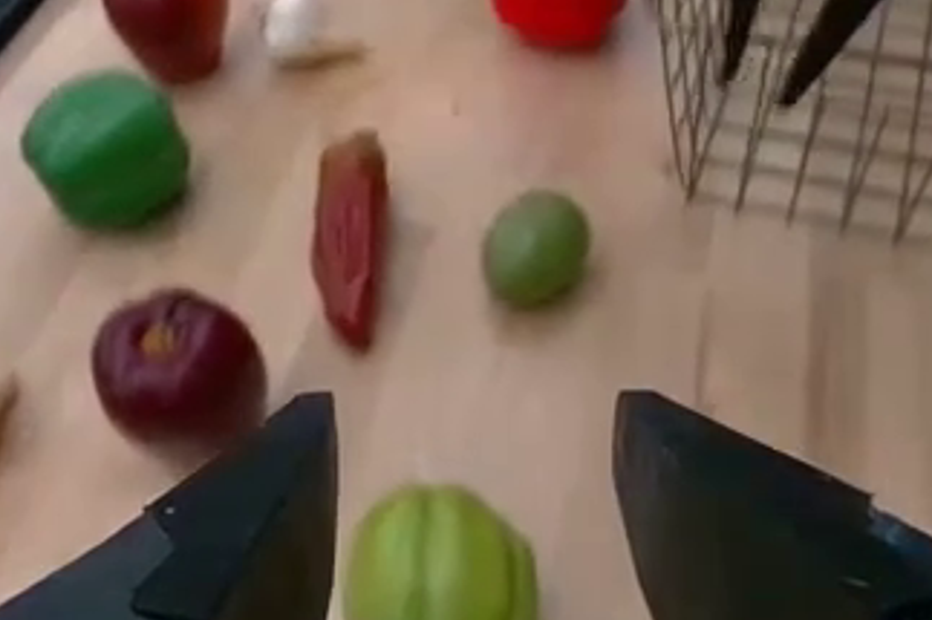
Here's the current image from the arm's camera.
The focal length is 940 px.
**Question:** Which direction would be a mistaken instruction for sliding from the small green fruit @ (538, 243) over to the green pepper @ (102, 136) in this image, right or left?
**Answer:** Right.

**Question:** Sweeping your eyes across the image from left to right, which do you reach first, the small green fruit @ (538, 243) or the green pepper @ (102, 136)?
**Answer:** The green pepper.

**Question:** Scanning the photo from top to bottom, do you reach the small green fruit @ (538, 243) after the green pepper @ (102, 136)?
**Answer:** Yes.

